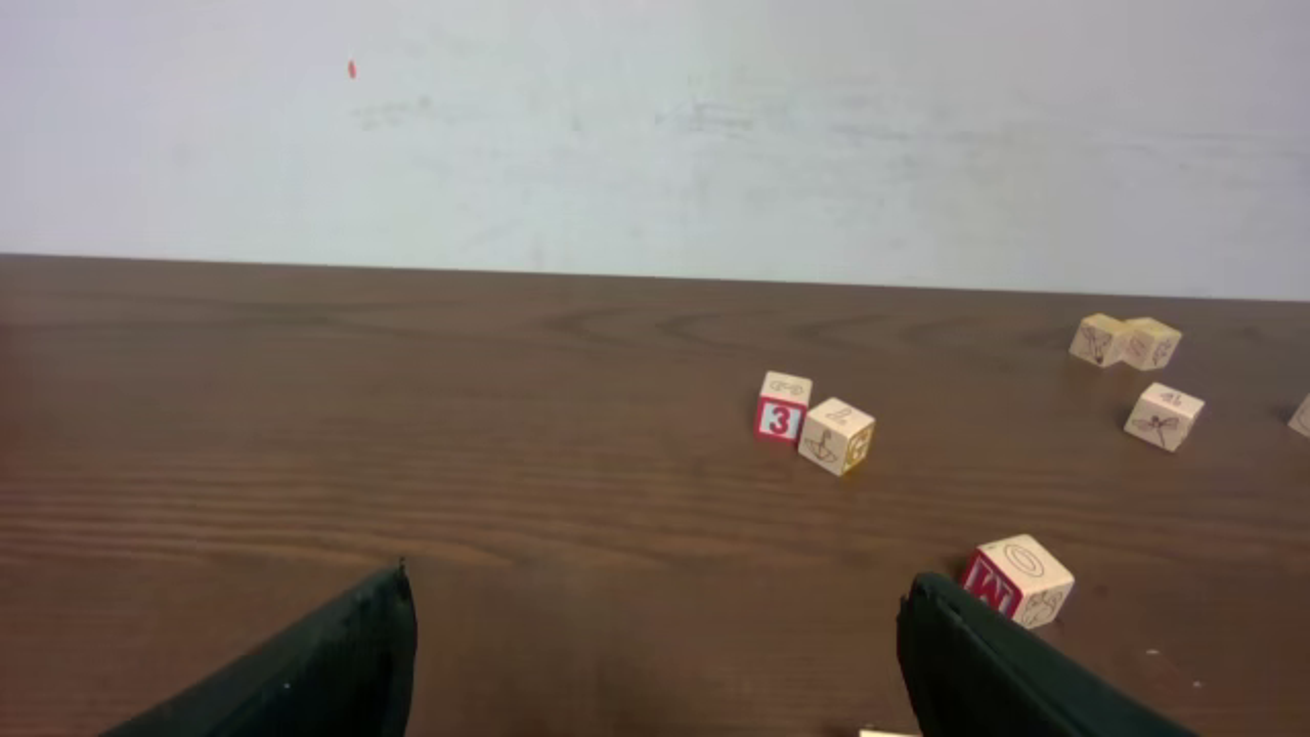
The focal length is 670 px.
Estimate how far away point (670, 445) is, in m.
0.405
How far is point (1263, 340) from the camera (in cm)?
58.4
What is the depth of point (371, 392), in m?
0.434
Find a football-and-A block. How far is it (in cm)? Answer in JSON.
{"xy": [784, 392], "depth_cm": 40.3}
